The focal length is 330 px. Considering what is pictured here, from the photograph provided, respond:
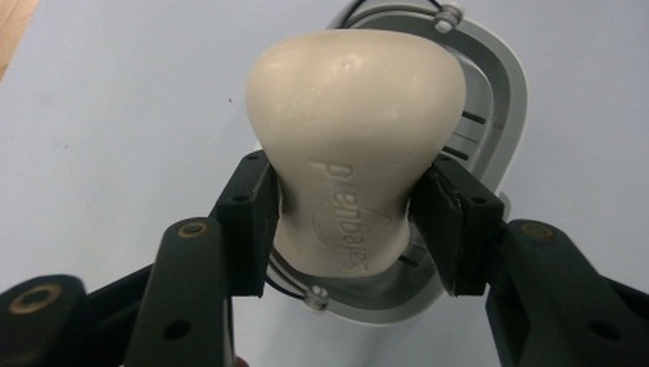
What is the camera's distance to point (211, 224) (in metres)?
0.08

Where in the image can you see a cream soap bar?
(355, 144)

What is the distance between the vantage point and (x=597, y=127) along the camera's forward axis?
6.60 inches

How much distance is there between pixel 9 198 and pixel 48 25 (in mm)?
104

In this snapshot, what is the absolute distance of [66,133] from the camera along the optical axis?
19.2 cm

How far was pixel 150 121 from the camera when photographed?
188 mm

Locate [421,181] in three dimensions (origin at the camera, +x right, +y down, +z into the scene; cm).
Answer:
(2.9, -0.1, 9.9)

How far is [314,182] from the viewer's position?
9.1 cm

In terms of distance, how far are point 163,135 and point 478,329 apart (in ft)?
0.66

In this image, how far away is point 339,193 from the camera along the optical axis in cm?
9.1

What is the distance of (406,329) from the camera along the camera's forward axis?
0.572 ft

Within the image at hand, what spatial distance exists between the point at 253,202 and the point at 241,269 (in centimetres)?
1.7

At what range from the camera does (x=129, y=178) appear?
0.19m

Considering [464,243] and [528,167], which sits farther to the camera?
[528,167]

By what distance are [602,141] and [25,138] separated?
12.53 inches

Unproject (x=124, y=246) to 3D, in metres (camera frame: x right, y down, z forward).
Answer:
(-0.114, 0.036, 0.187)

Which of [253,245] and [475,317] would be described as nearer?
[253,245]

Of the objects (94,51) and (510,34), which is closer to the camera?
(510,34)
